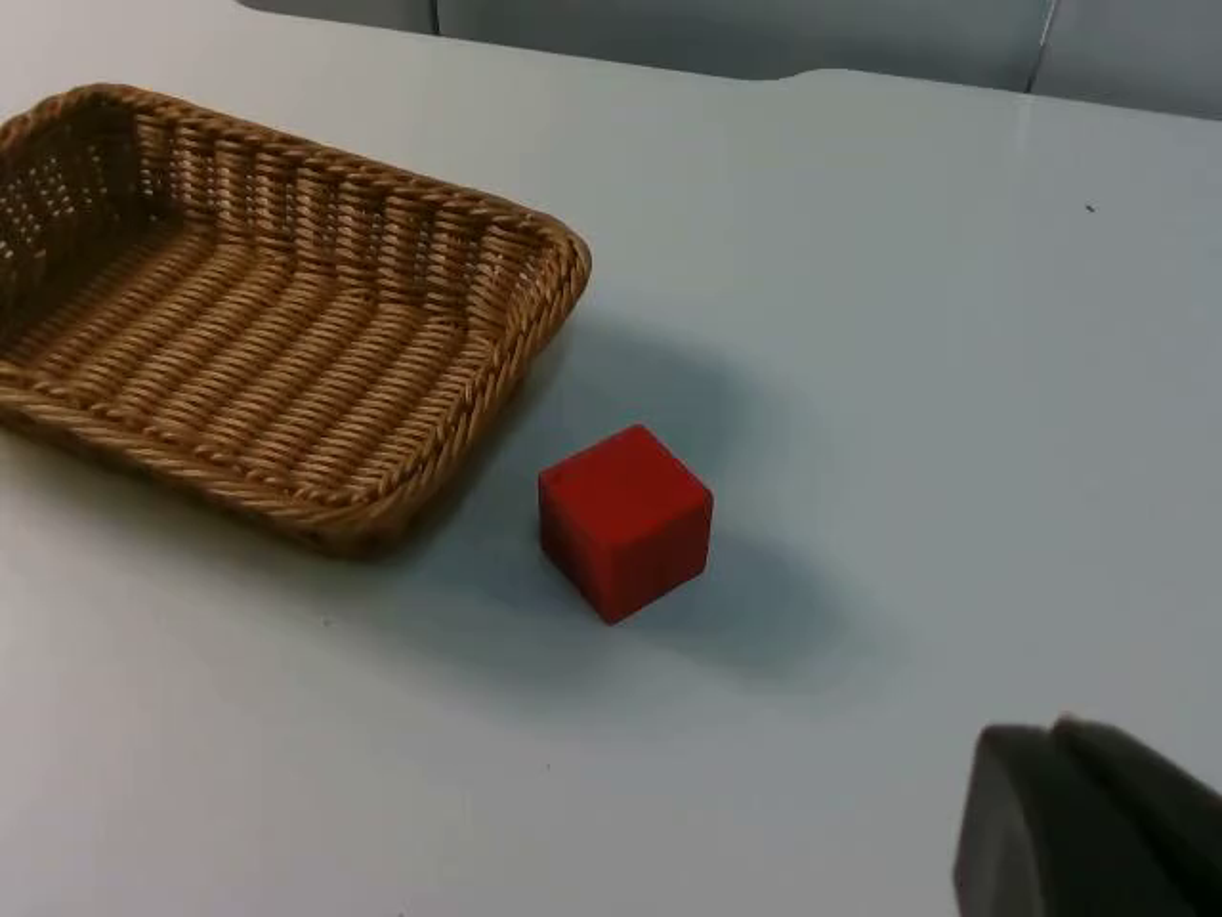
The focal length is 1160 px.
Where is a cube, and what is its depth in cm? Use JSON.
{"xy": [625, 518], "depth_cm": 44.0}
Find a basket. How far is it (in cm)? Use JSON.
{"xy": [251, 344], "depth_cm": 55.9}
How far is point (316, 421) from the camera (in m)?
0.522
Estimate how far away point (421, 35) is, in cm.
78.1
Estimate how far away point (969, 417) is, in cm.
54.9
